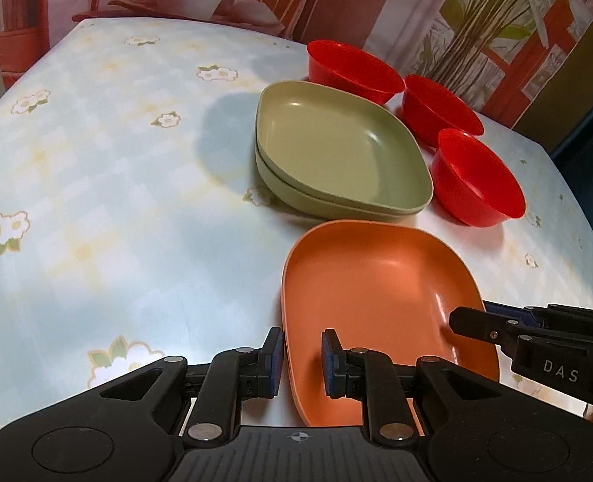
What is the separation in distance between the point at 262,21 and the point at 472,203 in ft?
1.55

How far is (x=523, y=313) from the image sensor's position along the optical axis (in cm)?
18.0

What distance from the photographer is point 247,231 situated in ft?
0.70

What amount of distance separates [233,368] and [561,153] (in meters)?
0.98

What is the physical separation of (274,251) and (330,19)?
481mm

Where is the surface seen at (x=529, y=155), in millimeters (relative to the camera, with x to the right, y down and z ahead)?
(455, -174, 502)

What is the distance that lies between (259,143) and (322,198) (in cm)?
5.8

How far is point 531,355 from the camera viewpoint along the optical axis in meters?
0.13

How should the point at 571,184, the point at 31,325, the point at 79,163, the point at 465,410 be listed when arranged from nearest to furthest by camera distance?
the point at 465,410
the point at 31,325
the point at 79,163
the point at 571,184

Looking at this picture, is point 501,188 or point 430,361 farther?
point 501,188

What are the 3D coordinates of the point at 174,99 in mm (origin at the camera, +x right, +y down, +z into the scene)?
(-114, -134, 270)

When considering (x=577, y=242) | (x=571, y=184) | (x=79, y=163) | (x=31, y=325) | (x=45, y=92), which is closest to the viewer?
(x=31, y=325)

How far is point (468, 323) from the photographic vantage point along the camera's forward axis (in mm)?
182

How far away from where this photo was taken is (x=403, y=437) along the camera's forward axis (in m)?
0.06

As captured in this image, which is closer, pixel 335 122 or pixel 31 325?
pixel 31 325

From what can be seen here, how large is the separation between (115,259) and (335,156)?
0.648 ft

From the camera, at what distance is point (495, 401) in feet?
0.20

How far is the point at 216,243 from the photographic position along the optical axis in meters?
0.20

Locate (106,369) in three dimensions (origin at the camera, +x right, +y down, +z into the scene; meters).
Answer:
(-0.100, 0.065, 0.140)

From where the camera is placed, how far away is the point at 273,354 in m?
0.11

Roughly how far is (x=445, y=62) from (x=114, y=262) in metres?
0.62

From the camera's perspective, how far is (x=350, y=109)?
296 millimetres

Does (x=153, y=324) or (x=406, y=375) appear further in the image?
(x=153, y=324)
